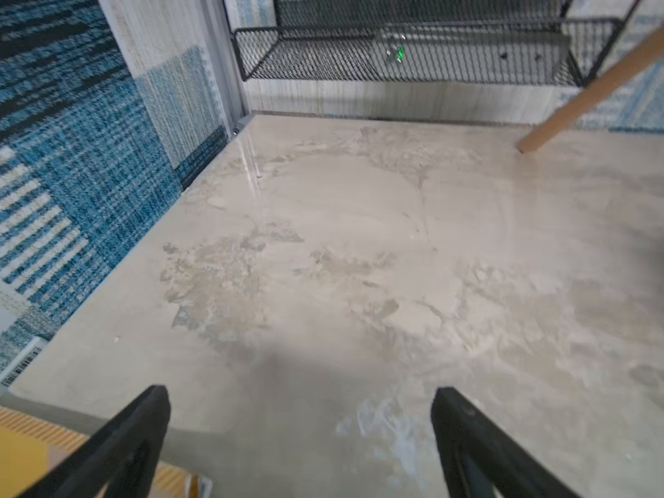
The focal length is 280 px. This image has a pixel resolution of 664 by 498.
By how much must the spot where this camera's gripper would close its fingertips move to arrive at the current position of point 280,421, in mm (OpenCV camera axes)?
(-19, 43, 61)

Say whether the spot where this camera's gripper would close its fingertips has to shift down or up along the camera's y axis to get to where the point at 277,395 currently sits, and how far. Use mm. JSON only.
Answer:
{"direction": "down", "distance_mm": 34}

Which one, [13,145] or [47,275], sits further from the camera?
[47,275]

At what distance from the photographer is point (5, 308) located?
19.9 centimetres

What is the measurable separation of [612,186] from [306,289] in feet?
0.95

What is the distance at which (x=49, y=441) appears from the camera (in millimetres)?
139

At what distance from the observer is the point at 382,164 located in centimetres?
31.5

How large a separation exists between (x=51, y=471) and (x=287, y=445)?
0.11m

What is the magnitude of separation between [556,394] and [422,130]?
11.31 inches

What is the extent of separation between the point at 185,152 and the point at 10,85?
0.18 metres

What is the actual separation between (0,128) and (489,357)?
0.37m

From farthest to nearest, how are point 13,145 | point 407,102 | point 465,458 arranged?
point 407,102 → point 13,145 → point 465,458

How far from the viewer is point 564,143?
32.7 centimetres

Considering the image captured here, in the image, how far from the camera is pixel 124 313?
0.20m

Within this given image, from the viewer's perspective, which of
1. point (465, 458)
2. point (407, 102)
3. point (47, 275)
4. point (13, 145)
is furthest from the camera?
point (407, 102)

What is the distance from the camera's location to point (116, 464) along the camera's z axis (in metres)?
0.07

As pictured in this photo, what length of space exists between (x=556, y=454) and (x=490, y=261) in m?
0.11

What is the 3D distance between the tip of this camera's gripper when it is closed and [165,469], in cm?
8.8

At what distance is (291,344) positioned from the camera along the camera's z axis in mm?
186

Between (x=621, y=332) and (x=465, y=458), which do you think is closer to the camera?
(x=465, y=458)

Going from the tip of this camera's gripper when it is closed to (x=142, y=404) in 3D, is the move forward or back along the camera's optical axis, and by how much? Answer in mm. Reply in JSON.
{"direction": "back", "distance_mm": 18}

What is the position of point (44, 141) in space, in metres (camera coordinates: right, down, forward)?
(-0.240, -0.084, 0.205)

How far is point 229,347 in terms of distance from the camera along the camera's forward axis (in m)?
0.18

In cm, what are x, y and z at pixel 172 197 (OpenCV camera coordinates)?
(-21.4, -6.5, 35.1)

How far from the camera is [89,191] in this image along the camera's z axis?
24.7cm

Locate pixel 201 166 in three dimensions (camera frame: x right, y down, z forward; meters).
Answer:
(-0.196, -0.116, 0.396)

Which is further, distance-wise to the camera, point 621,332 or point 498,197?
point 498,197
